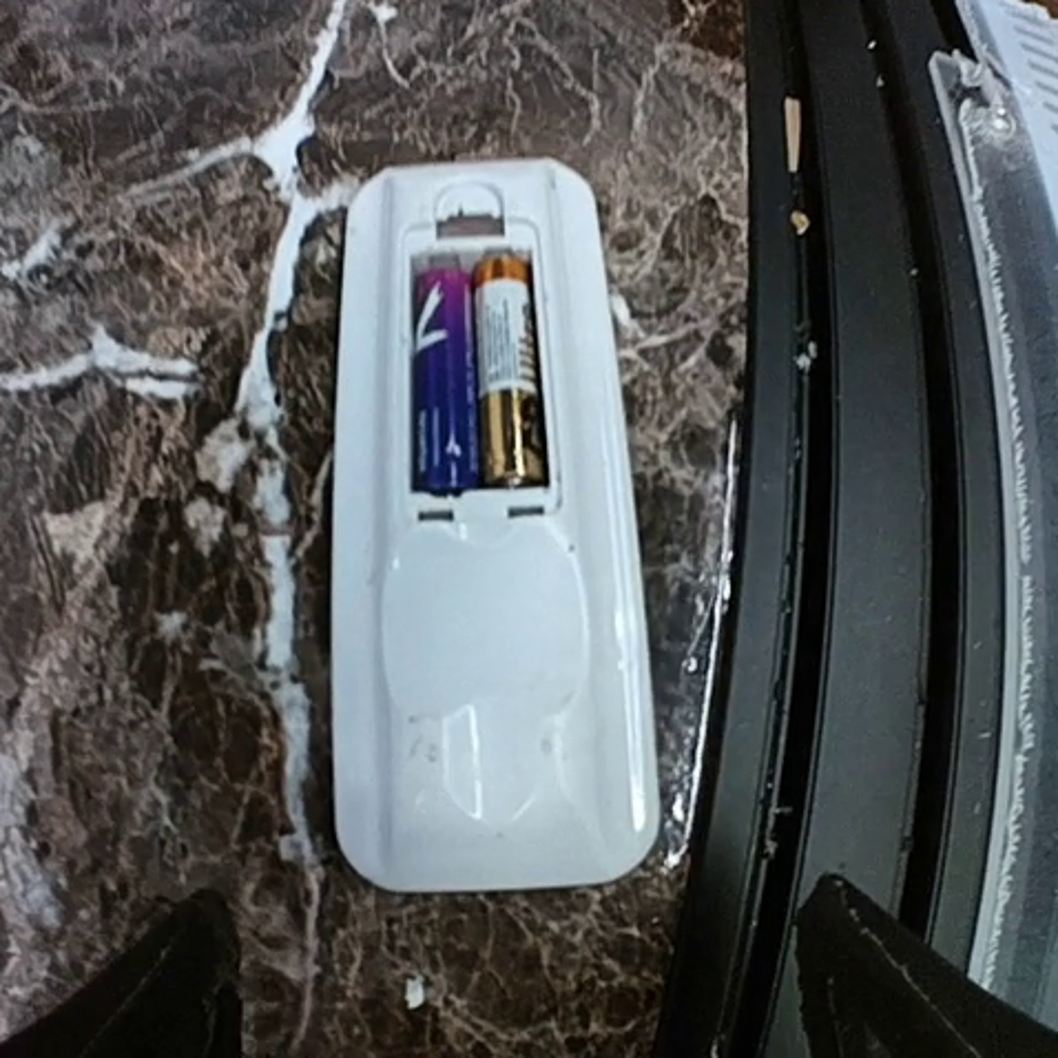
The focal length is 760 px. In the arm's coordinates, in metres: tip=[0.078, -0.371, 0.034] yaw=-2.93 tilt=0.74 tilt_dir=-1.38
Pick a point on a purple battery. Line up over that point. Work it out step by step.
Purple battery: at (445, 355)
Where the gripper would land: (518, 902)
Error right in the picture: about -0.010 m
Error up in the picture: about 0.088 m
Picture right, in the arm's axes = (cos(yaw), sin(yaw)) = (cos(-2.93), sin(-2.93)) = (-0.978, -0.210)
Picture up, in the arm's axes = (-sin(yaw), cos(yaw)) = (0.210, -0.978)
Move = error right * picture right + error up * picture up = -0.010 * (-0.978, -0.210) + 0.088 * (0.210, -0.978) = (0.028, -0.084) m
Goal = tip + move = (0.078, -0.371) + (0.028, -0.084) = (0.106, -0.455) m
Length of the move = sqrt(0.028^2 + (-0.084)^2) = 0.089 m
Already lined up (within 0.02 m)? 0.089 >= 0.02, so no
